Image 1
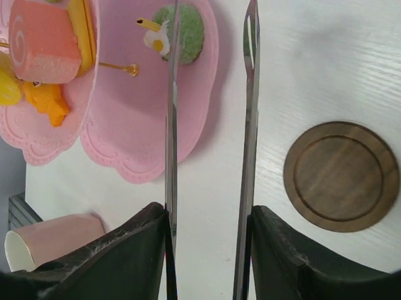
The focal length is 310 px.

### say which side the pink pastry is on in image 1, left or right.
Left.

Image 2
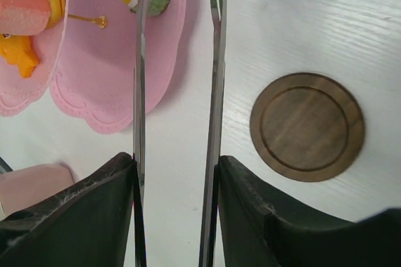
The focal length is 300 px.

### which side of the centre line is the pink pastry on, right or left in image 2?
Left.

